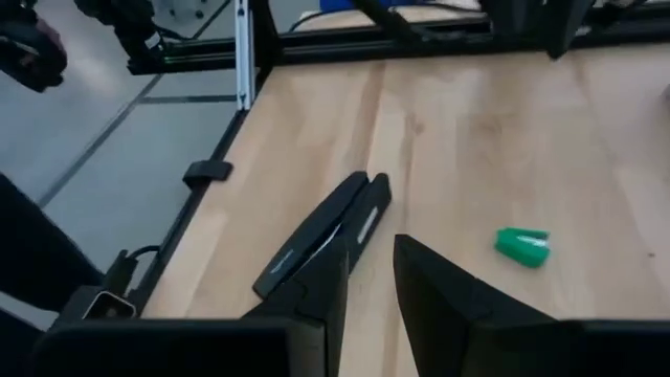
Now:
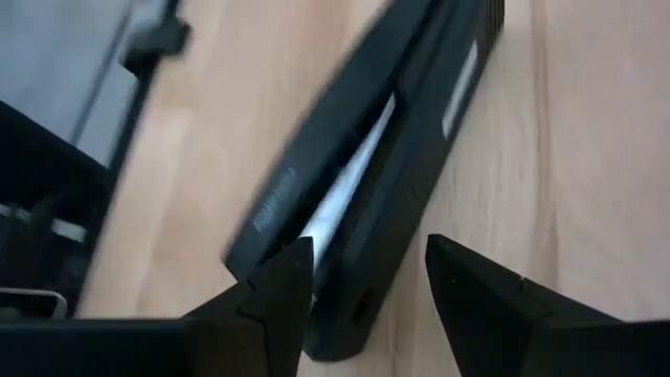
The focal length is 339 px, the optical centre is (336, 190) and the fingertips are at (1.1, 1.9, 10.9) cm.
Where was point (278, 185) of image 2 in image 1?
[285, 255]
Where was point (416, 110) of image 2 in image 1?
[346, 230]
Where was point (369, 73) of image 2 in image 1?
[326, 215]
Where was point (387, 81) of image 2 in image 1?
[336, 218]
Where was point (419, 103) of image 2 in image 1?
[348, 227]
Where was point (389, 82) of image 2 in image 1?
[337, 219]
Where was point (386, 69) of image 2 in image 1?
[336, 213]
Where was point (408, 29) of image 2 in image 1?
[349, 196]
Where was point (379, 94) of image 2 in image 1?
[332, 224]
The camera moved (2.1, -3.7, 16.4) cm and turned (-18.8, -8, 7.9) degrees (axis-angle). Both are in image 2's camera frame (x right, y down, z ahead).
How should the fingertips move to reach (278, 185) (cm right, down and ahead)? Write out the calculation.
In image 1: (285, 255)
Lens distortion: small
With the camera's turn undone = (285, 255) rotated by (18.8, 8, -7.9) degrees = (335, 146)
Disparity in x = 335 - 278 = 57 px
Pixels from centre = 335 - 336 = -1 px
Depth = (focal length * move right - pixels from centre * move ahead) / disparity = (339 * 2.1 - (-1) * 16.4) / 57 = (711.9 - (-16.4)) / 57 = 728.3 / 57 = 12.8 cm
Right of the camera = (x - centre x) * depth / focal length = (278 - 336) * 12.8 / 339 = -2.2 cm
Down from the camera = (y - centre y) * depth / focal length = (185 - 190) * 12.8 / 339 = -0.2 cm
Offset = (right, down, depth) - fingertips = (-2.2, -0.2, 12.8) - (1.1, 1.9, 10.9) = (-3.3, -2.1, 1.9) cm
Would the fingertips close on that exact spot? no
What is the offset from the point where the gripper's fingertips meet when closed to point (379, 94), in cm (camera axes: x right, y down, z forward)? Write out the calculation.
In image 1: (332, 224)
Lens distortion: small, but there's too little parallax to triangulate reliably
Depth: about 12.3 cm
Right of the camera = (x - centre x) * depth / focal length = (379 - 336) * 12.3 / 339 = 1.6 cm
Down from the camera = (y - centre y) * depth / focal length = (94 - 190) * 12.3 / 339 = -3.5 cm
Offset = (right, down, depth) - fingertips = (1.6, -3.5, 12.3) - (1.1, 1.9, 10.9) = (0.5, -5.4, 1.4) cm
Would the fingertips close on that exact spot? no
